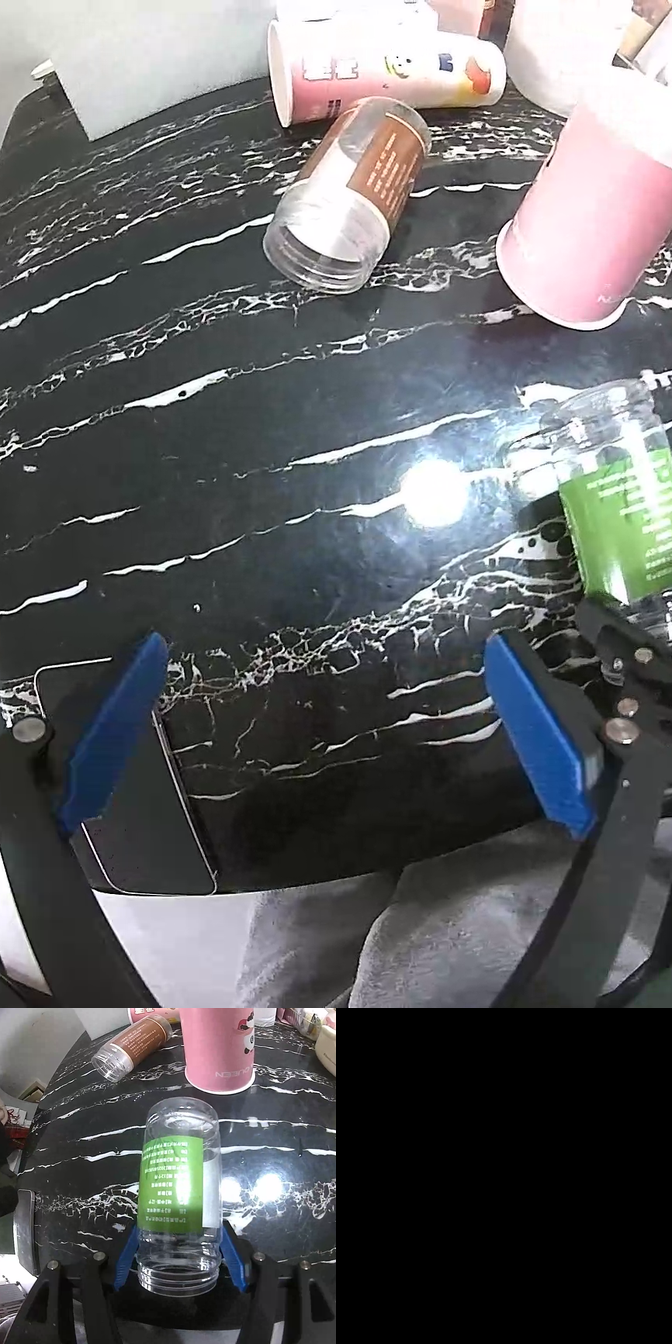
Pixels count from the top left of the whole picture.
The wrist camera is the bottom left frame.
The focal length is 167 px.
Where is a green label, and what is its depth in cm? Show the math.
Pixel: (176, 1181)
Endpoints: (169, 1232), (171, 1136)
Size in the image = √((171 - 169)² + (1232 - 1136)²) = 96 px
True size ≈ 5.5 cm
Distance from the camera = focal length · true size / size in the image = 167 · 5.5 / 96 = 9.6 cm
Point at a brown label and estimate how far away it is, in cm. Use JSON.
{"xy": [131, 1046], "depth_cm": 15.8}
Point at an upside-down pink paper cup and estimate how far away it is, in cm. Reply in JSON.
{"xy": [217, 1041], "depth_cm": 10.2}
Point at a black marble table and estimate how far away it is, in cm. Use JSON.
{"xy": [301, 1222], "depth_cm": 12.1}
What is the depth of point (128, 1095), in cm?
19.2
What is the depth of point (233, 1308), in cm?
11.5
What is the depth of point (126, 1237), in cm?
9.5
